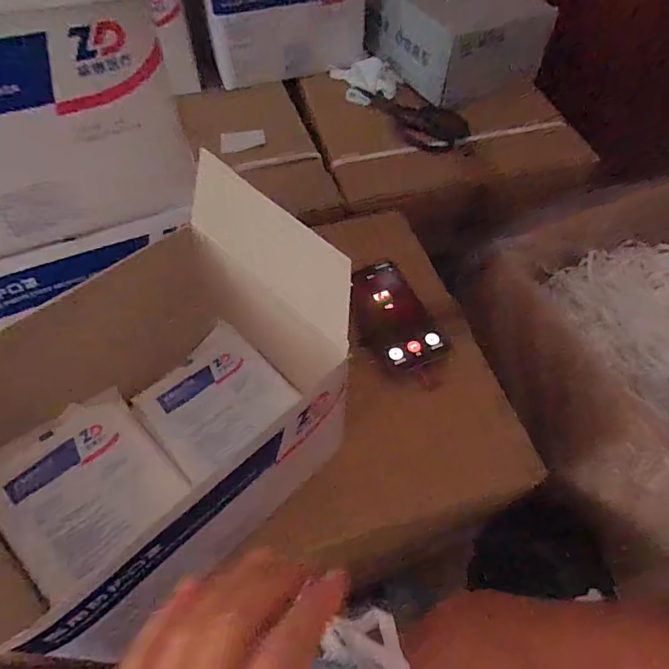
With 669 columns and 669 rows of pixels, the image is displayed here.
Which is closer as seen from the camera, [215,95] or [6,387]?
[6,387]

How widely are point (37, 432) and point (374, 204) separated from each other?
1.615 ft

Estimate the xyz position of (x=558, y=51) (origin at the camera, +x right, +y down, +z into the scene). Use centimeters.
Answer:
(37.6, -47.4, 82.0)

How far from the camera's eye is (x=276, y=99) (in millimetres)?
895

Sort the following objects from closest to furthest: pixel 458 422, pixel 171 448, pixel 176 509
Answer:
1. pixel 176 509
2. pixel 171 448
3. pixel 458 422

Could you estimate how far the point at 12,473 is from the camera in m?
0.406

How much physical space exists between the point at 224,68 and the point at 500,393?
722 mm

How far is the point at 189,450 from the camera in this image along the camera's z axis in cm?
45.8

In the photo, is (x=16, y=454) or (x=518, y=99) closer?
(x=16, y=454)

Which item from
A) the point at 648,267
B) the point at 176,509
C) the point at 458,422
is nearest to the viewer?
the point at 176,509

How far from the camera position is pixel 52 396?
0.448m

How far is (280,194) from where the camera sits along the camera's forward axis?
698 mm

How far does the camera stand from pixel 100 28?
30.4 centimetres

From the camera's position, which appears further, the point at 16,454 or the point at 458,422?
the point at 458,422

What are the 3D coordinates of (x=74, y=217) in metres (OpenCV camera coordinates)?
(-0.217, -0.098, 0.408)

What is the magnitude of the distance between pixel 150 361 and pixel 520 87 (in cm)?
77.5

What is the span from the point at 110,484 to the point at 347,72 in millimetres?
780

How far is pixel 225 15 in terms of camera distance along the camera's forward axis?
0.796 m

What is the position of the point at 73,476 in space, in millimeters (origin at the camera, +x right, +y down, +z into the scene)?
(-223, 121, 418)

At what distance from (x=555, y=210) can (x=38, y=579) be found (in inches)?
29.71

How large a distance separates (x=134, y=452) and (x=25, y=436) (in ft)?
0.304

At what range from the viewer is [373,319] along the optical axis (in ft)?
1.892

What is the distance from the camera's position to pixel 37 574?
1.223 ft
